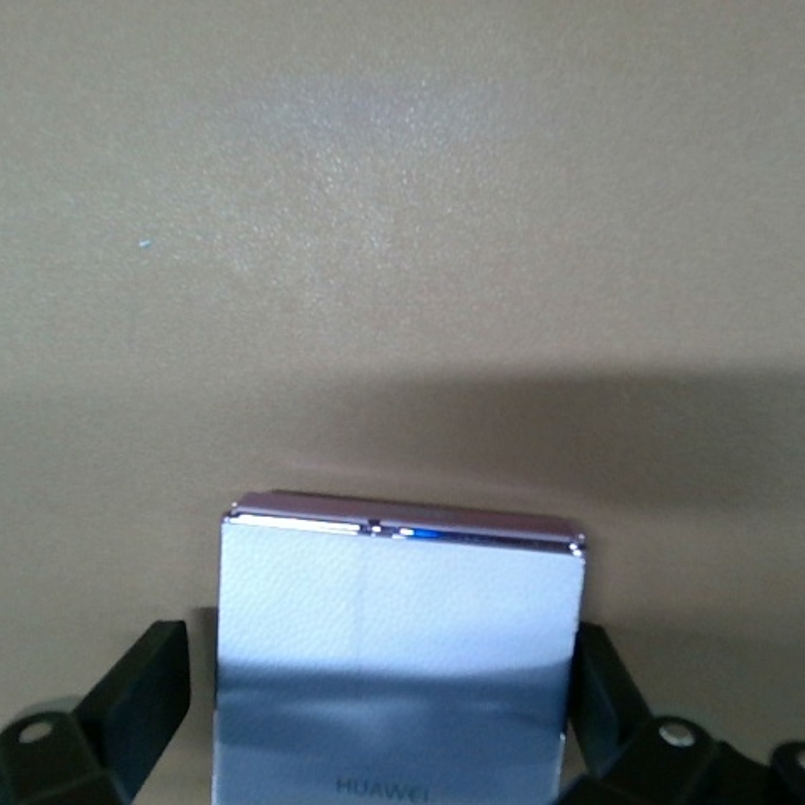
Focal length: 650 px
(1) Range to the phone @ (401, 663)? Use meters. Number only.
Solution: 0.128
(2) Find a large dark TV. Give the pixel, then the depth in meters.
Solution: Not in the image.
